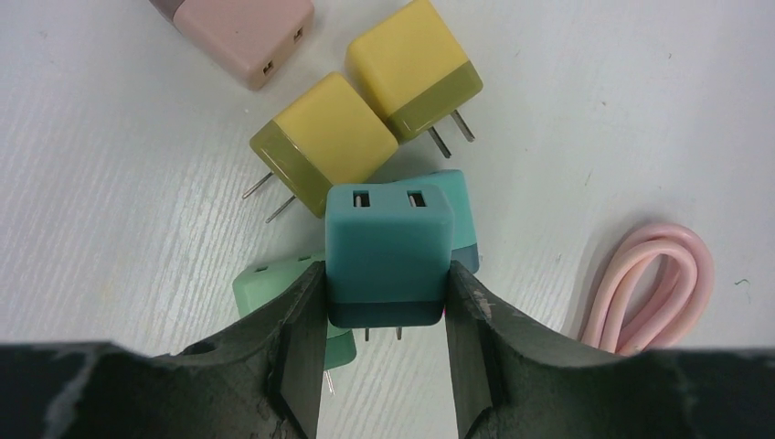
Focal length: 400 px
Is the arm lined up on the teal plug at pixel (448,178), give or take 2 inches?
Yes
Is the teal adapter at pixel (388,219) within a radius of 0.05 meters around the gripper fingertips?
Yes
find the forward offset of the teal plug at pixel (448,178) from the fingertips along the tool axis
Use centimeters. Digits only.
3.6
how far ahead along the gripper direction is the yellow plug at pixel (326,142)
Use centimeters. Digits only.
3.9
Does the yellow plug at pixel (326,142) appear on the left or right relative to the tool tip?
left
